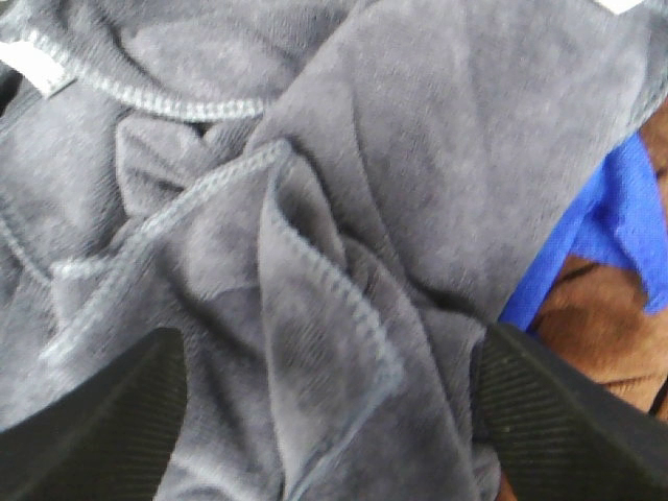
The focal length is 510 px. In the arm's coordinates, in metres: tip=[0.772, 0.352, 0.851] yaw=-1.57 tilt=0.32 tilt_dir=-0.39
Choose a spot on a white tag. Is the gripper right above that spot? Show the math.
White tag: pixel (45, 73)
Where the gripper would land: (331, 361)
Offset right in the picture ≈ -0.085 m
Offset up in the picture ≈ 0.076 m
Picture right, in the arm's axes = (cos(yaw), sin(yaw)) = (cos(-1.57), sin(-1.57)) = (0.001, -1.000)
Picture up, in the arm's axes = (-sin(yaw), cos(yaw)) = (1.000, 0.001)
Move = offset right × picture right + offset up × picture up = -0.085 × (0.001, -1.000) + 0.076 × (1.000, 0.001) = (0.076, 0.085) m
Goal = tip + move = (0.772, 0.352) + (0.076, 0.085) = (0.848, 0.437) m
Length of the move = √(0.076² + 0.085²) = 0.114 m
Lined up (within 0.02 m)? 0.114 ≥ 0.02, so no
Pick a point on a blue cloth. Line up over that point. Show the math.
Blue cloth: pixel (613, 224)
Where the gripper would land: (331, 361)
Offset right in the picture ≈ 0.100 m
Offset up in the picture ≈ 0.031 m
Picture right, in the arm's axes = (cos(yaw), sin(yaw)) = (cos(-1.57), sin(-1.57)) = (0.001, -1.000)
Picture up, in the arm's axes = (-sin(yaw), cos(yaw)) = (1.000, 0.001)
Move = offset right × picture right + offset up × picture up = 0.100 × (0.001, -1.000) + 0.031 × (1.000, 0.001) = (0.031, -0.100) m
Goal = tip + move = (0.772, 0.352) + (0.031, -0.100) = (0.803, 0.252) m
Length of the move = √(0.031² + (-0.100)²) = 0.105 m
Already lined up (within 0.02 m)? 0.105 ≥ 0.02, so no
